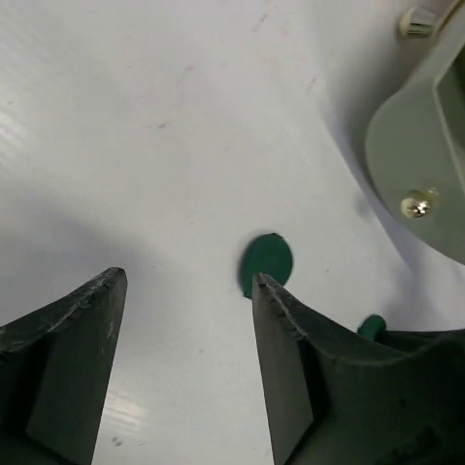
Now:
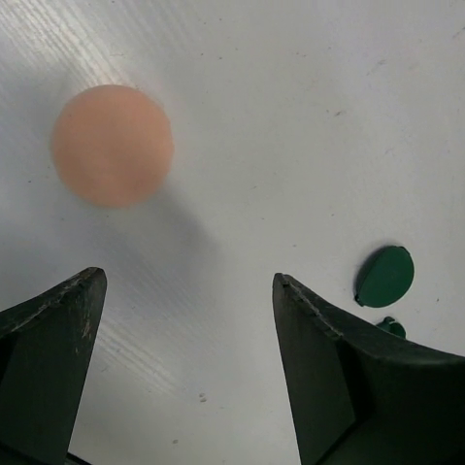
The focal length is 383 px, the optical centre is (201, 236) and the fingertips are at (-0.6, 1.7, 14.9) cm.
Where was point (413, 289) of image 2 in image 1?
[299, 268]
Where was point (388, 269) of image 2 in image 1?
[266, 257]
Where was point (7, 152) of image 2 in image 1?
out of view
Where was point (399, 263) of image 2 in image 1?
[275, 249]
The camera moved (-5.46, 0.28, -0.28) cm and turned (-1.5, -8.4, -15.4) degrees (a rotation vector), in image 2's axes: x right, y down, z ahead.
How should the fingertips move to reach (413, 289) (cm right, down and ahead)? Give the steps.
Match in image 1: (299, 268)
Lens distortion: small
With the camera's turn undone = (299, 268) rotated by (1.5, 8.4, 15.4) degrees = (349, 293)
Disparity in x = 349 - 413 = -64 px
Pixels from centre = 349 - 201 = 148 px
Depth = (focal length * move right - pixels from centre * move ahead) / disparity = (383 * (-5.46) - 148 * (-0.28)) / (-64) = (-2091.18 - (-41.44)) / (-64) = -2049.74 / (-64) = 32.0 cm
Right of the camera = (x - centre x) * depth / focal length = (413 - 201) * 32.0 / 383 = 17.7 cm
Down from the camera = (y - centre y) * depth / focal length = (289 - 236) * 32.0 / 383 = 4.4 cm
From the fingertips = (right, down, depth) - fingertips = (17.7, 4.4, 32.0) - (-0.6, 1.7, 14.9) = (18.3, 2.7, 17.1) cm
Between the fingers? no
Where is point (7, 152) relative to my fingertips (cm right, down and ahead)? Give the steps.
Match in image 1: out of view, so can't triangulate
Depth by eye: about 17.6 cm
Right of the camera = (x - centre x) * depth / focal length = (7 - 201) * 17.6 / 383 = -8.9 cm
Down from the camera = (y - centre y) * depth / focal length = (152 - 236) * 17.6 / 383 = -3.9 cm
From the fingertips = (right, down, depth) - fingertips = (-8.9, -3.9, 17.6) - (-0.6, 1.7, 14.9) = (-8.3, -5.6, 2.7) cm
Between the fingers? no
